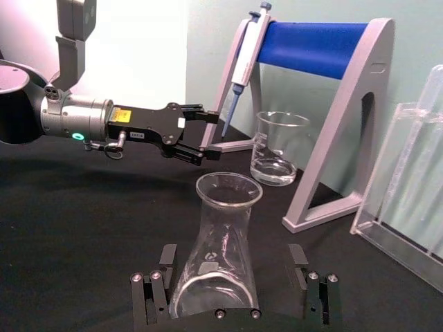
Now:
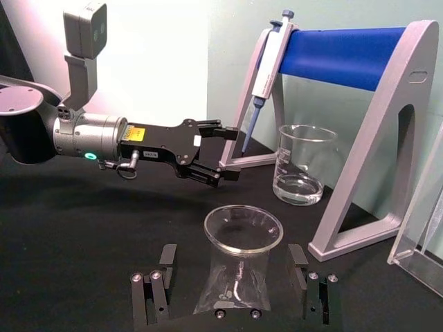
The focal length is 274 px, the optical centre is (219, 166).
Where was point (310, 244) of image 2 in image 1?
[284, 218]
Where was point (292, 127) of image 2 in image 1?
[268, 114]
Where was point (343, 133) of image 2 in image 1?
[314, 120]
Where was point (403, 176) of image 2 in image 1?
[365, 157]
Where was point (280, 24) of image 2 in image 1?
[258, 15]
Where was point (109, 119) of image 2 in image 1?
[96, 101]
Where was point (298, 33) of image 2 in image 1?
[275, 24]
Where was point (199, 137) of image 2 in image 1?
[183, 119]
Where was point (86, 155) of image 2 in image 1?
[74, 136]
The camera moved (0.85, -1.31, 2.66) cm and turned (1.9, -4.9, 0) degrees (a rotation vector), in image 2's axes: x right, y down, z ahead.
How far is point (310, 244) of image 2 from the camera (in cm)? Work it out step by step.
Match in image 1: (284, 218)
Lens distortion: small
Without the rotation = (284, 218) rotated by (-1.9, 4.9, 0) degrees = (310, 229)
Shift in y = 229 − 244 = -15 px
Pixels from centre = 229 − 166 = 63 px
Depth = (focal length × move down − pixels from centre × move ahead) ÷ shift = (274 × (-1.31) − 63 × 2.66) ÷ (-15) = (-358.94 − 167.58) ÷ (-15) = -526.52 ÷ (-15) = 35.1 cm
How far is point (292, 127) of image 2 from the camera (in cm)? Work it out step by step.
Match in image 1: (268, 114)
Lens distortion: small
Without the rotation = (268, 114) rotated by (-1.9, 4.9, 0) degrees = (292, 122)
Shift in y = 122 − 127 = -5 px, too small to triangulate
Depth by eye ≈ 49.0 cm
